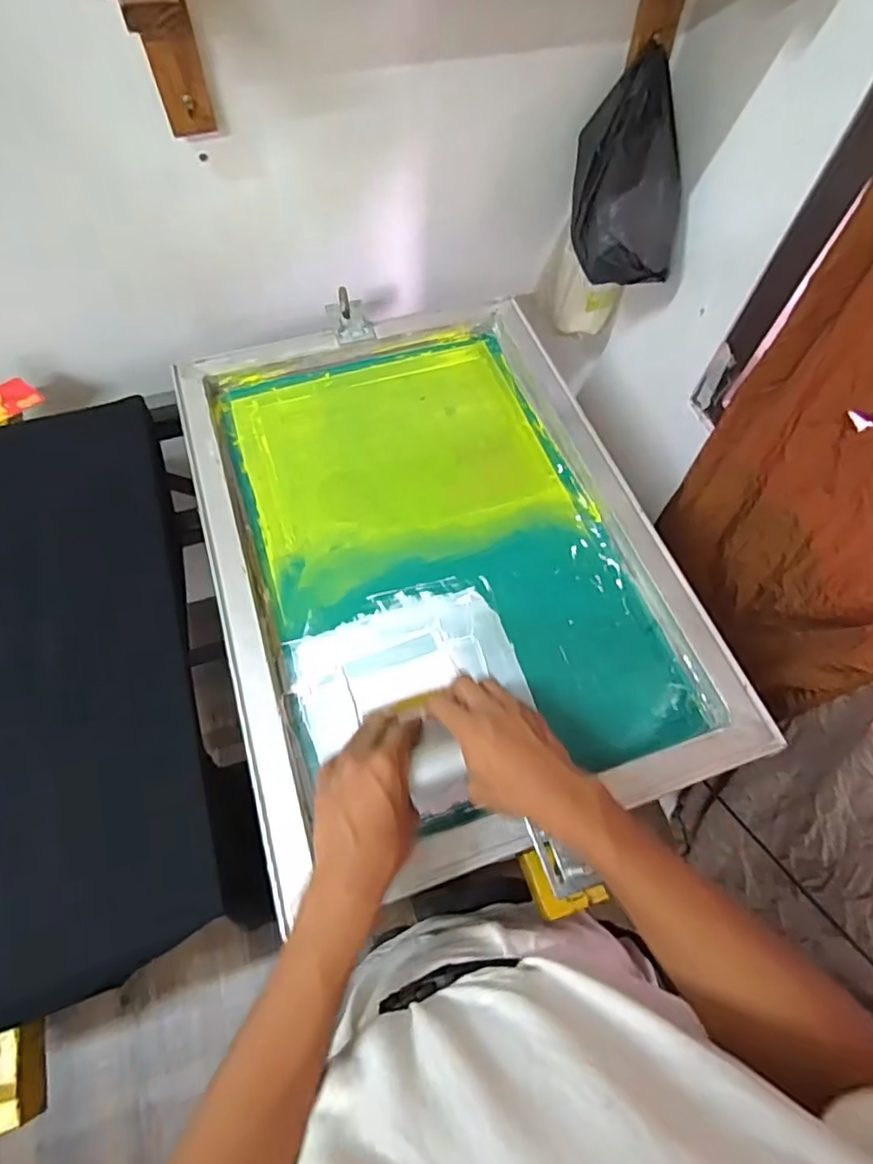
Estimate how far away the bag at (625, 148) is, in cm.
77.3
